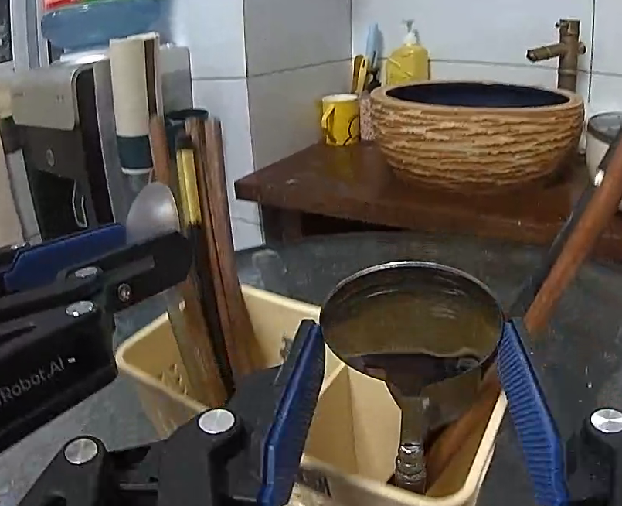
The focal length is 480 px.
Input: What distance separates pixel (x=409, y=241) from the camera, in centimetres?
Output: 60.8 centimetres
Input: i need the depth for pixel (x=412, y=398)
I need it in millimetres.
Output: 128 millimetres
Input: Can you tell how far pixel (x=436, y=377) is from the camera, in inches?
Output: 4.8 inches
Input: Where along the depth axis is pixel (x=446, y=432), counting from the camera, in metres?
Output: 0.147 metres
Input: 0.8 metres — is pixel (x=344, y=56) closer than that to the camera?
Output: Nope
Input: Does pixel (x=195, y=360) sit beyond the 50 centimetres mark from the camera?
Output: Nope
